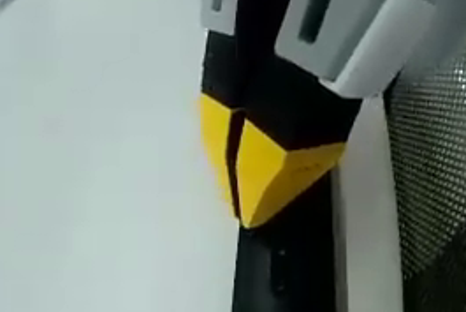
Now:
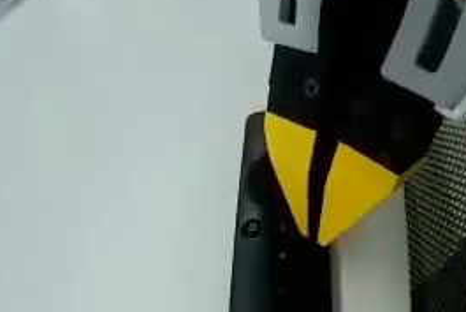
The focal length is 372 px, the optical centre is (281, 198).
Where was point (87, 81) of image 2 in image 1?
[77, 81]
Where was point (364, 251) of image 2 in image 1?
[359, 244]
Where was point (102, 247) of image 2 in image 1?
[97, 247]
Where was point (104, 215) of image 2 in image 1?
[98, 215]
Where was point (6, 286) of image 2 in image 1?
[2, 289]
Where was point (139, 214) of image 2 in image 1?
[133, 213]
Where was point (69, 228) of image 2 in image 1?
[63, 229]
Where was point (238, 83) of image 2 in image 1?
hidden
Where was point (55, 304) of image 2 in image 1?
[52, 305]
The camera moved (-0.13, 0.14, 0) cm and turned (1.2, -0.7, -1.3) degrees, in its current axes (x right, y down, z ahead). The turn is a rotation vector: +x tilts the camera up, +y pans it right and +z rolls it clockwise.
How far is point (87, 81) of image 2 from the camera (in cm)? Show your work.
In image 1: (77, 81)
Lens distortion: too large to triangulate
Depth ≈ 23.1 cm
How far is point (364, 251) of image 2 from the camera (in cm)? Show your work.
In image 1: (359, 244)
Lens distortion: small
With the camera's turn undone = (359, 244) rotated by (-1.2, 0.7, 1.3) degrees = (363, 254)
Disparity in y = 254 - 251 = 3 px, too small to triangulate
Depth ≈ 15.7 cm
